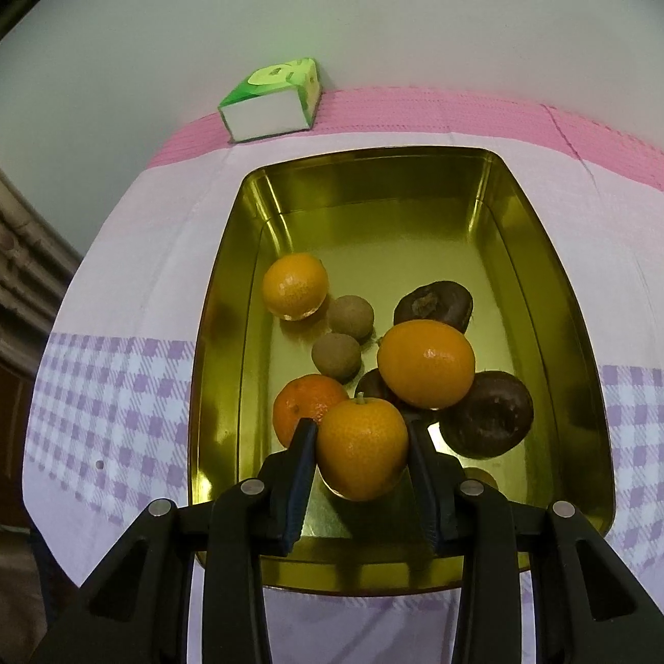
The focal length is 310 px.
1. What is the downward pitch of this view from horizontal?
62°
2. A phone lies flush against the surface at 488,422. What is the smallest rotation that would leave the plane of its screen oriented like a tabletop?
35°
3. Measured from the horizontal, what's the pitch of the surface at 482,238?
2°
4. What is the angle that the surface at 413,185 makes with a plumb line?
2°
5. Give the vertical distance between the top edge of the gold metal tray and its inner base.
43 millimetres
